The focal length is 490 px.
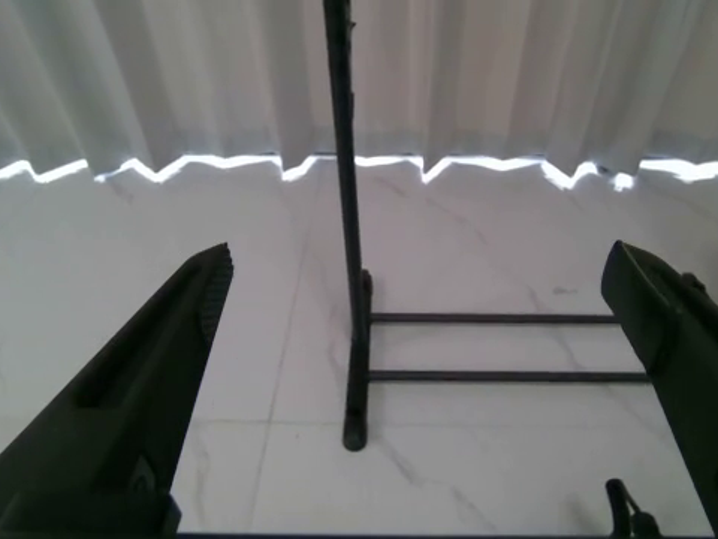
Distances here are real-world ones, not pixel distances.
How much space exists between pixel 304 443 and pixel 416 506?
0.210 metres

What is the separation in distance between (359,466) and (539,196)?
914 millimetres

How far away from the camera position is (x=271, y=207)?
4.366ft

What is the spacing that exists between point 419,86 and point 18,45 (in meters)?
1.028

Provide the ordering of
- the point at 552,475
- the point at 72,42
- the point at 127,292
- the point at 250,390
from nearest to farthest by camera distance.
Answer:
the point at 552,475 → the point at 250,390 → the point at 127,292 → the point at 72,42

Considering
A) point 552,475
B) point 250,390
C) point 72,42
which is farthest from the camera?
point 72,42

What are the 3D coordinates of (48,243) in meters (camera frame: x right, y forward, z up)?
(-0.776, 1.237, 0.066)

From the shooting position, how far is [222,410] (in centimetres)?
87.0

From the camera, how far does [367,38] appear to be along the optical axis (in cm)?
125.4

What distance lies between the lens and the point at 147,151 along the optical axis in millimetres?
1435

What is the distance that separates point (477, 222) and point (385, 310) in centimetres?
39.6

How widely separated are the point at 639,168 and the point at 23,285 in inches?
66.14

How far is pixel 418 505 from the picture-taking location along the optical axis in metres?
0.733

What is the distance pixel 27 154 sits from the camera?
1431mm

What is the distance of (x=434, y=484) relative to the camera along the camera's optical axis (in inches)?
29.71

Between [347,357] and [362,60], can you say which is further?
[362,60]

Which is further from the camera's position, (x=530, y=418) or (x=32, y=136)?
(x=32, y=136)

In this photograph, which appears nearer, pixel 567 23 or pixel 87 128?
pixel 567 23

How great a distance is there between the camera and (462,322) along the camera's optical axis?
996 millimetres

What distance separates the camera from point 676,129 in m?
1.358

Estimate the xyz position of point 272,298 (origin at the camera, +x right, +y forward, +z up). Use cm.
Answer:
(-18.6, 107.4, -6.4)

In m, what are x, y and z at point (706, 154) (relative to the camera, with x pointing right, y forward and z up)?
(1.043, 1.390, 0.343)

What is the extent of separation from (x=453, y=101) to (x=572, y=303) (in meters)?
0.661
